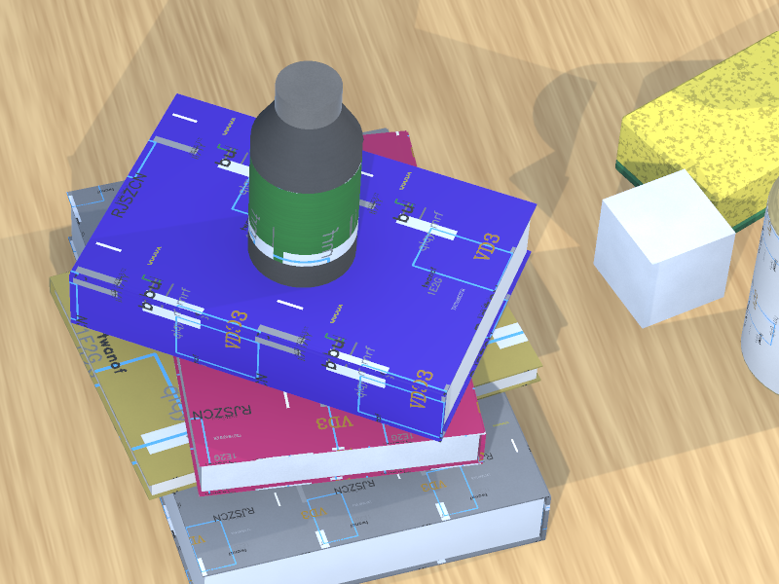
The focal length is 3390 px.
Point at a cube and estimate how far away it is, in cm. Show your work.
Position in the image: (663, 248)
Opposite edges: (640, 186), (688, 310)
Size in the image = √((688 − 640)² + (310 − 186)²) = 133 px
True size ≈ 6.8 cm
Distance from the camera = focal length × true size / size in the image = 3390 × 6.8 / 133 = 173.3 cm
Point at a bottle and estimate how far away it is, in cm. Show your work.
Position in the image: (305, 179)
Opposite edges: (250, 171), (360, 176)
Size in the image = √((360 − 250)² + (176 − 171)²) = 110 px
True size ≈ 5.0 cm
Distance from the camera = focal length × true size / size in the image = 3390 × 5.0 / 110 = 154.1 cm
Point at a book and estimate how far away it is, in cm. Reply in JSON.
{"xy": [311, 340], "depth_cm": 154.9}
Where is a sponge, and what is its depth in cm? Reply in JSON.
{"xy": [714, 133], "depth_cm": 173.9}
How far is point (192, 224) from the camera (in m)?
1.592
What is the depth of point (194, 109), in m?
1.641
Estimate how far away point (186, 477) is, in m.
1.573
